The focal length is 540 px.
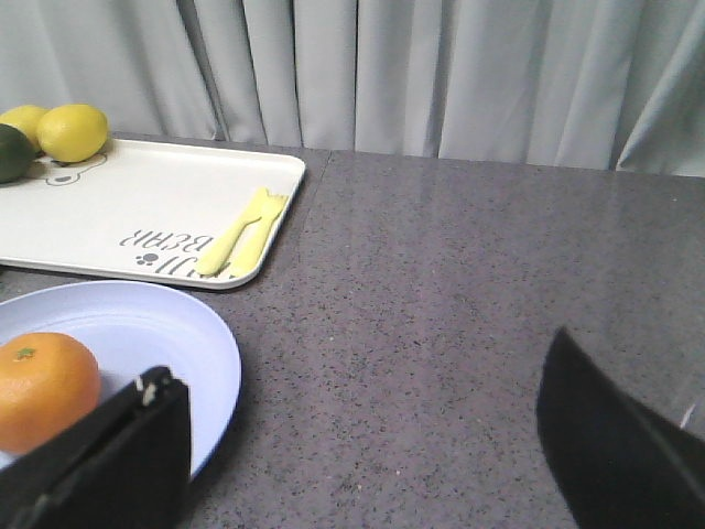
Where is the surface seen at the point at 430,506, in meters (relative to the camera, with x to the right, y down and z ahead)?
(0.047, 0.148, 0.319)

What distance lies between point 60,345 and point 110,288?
9.9cm

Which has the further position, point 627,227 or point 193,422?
point 627,227

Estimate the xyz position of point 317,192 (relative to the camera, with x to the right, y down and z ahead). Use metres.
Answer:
(-0.036, -0.069, 0.629)

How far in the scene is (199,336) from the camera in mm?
401

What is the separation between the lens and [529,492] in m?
0.33

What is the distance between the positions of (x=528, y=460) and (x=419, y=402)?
0.254ft

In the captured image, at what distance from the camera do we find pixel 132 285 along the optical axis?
42.8 centimetres

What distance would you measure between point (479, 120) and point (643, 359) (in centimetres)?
36.5

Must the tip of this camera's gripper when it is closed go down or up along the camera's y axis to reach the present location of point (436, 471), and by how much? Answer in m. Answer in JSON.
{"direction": "down", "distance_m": 0.104}

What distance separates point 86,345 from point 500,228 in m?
0.41

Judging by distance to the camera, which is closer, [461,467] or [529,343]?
[461,467]

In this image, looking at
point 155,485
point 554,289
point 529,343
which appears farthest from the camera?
point 554,289

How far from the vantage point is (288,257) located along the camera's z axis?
1.703 ft

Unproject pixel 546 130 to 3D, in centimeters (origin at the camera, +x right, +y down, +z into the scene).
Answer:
(24.8, -15.2, 68.4)

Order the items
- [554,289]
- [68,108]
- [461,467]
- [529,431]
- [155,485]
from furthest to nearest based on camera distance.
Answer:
1. [68,108]
2. [554,289]
3. [529,431]
4. [461,467]
5. [155,485]

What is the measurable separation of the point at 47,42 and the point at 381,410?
2.142 ft

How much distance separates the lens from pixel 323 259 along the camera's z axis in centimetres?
51.7

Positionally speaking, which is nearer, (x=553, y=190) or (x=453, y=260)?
(x=453, y=260)

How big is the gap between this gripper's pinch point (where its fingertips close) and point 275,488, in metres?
0.24

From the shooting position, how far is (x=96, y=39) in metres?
0.69

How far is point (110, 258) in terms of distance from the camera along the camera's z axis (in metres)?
0.50

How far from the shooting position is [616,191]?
0.65 m

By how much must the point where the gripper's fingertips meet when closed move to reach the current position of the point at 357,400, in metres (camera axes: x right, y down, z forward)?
(0.003, 0.072, 0.263)

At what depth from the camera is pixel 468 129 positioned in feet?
2.27

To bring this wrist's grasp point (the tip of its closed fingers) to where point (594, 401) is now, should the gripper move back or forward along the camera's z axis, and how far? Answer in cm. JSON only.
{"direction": "back", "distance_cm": 2.5}

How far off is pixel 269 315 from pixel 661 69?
0.54 metres
